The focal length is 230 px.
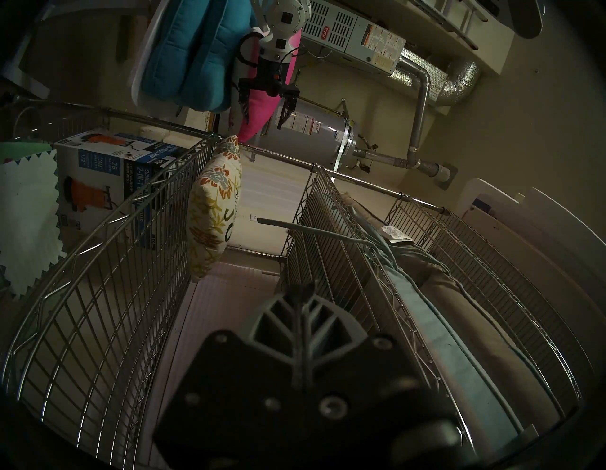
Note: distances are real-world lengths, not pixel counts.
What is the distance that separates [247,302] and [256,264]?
9.22 inches

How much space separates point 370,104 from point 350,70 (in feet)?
1.517

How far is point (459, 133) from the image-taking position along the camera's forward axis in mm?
2378

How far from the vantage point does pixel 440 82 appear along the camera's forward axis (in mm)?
2112

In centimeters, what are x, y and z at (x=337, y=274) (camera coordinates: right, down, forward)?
(8.1, 10.0, 49.8)

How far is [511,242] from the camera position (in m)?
0.663

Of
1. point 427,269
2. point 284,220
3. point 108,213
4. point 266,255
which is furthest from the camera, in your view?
point 284,220

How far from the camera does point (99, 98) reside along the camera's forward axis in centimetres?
113.2

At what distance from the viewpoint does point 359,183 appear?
841 mm

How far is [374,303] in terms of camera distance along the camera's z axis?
35.0 cm

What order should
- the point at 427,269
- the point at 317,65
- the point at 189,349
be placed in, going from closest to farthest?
the point at 427,269, the point at 189,349, the point at 317,65

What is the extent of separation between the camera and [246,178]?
6.216 ft

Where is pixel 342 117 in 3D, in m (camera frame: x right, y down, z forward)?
(0.461, -1.200, 2.407)

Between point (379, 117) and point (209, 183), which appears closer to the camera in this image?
point (209, 183)

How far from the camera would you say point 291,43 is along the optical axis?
0.439m

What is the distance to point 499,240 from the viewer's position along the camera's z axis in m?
0.710

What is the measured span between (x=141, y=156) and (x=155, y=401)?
66.3 cm

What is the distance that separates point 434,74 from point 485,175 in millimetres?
1143

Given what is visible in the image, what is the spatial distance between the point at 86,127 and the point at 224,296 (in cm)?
77.1

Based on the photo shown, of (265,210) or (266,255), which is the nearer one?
(266,255)

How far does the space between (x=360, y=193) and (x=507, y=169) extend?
1.395 metres

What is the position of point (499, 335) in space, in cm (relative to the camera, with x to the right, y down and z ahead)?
(31.8, 17.1, 30.7)

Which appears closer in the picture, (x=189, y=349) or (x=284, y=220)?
(x=189, y=349)
